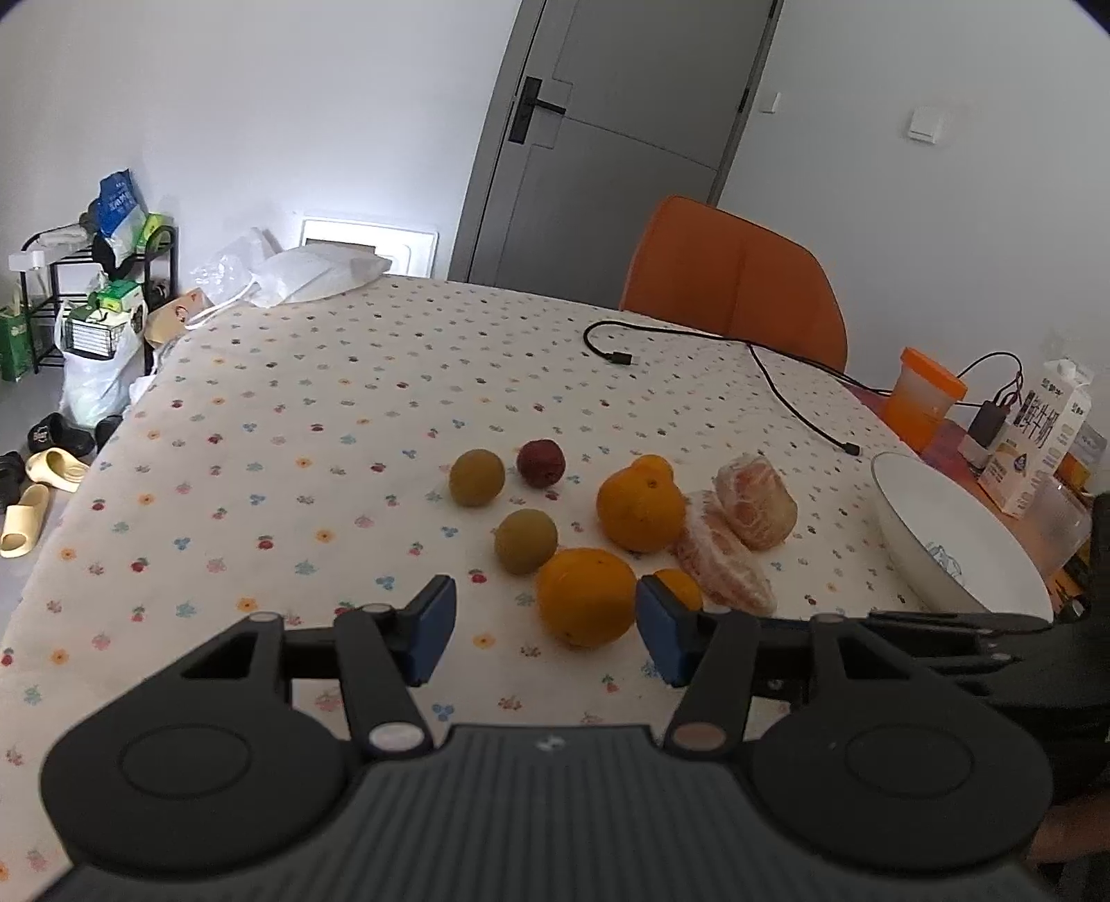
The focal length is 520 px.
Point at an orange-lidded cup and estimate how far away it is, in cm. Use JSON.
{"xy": [927, 389], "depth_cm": 49.9}
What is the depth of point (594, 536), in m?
0.246
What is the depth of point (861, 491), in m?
0.377
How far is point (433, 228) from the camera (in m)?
1.560
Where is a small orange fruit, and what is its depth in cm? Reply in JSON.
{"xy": [642, 508], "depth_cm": 22.9}
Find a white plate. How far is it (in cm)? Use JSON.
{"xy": [961, 562], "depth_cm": 32.0}
